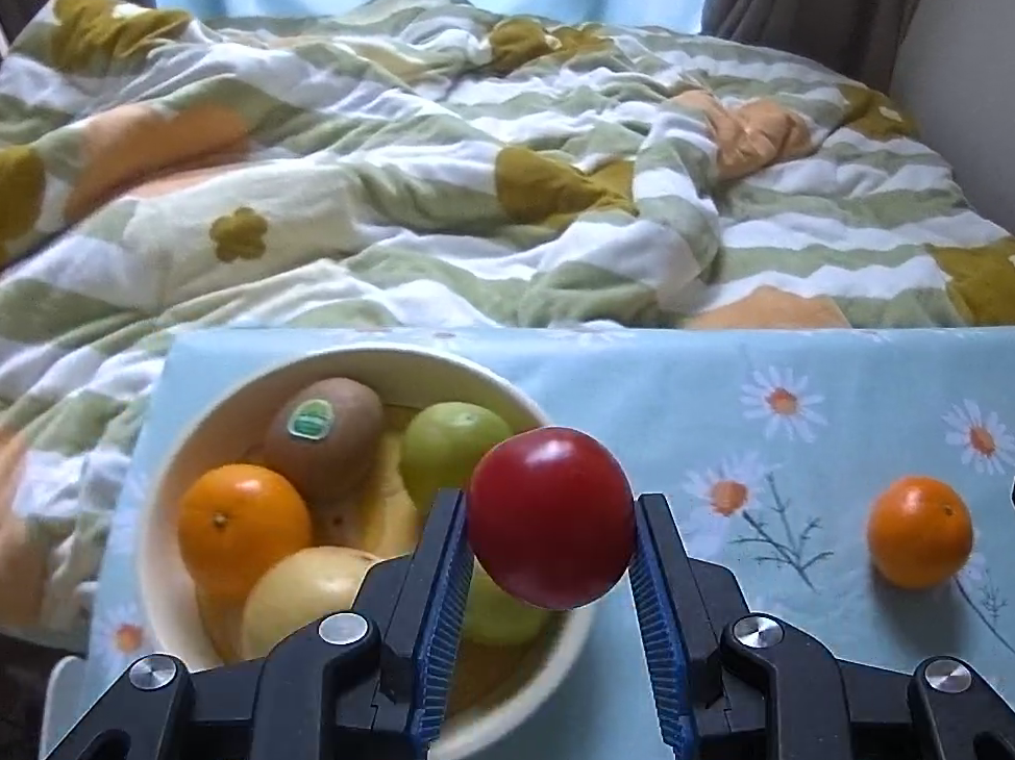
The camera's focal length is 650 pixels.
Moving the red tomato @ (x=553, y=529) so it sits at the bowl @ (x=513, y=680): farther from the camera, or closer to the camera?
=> Farther
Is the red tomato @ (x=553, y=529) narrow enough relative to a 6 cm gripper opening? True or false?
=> True
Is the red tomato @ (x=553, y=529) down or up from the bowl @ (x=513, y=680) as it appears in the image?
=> Up
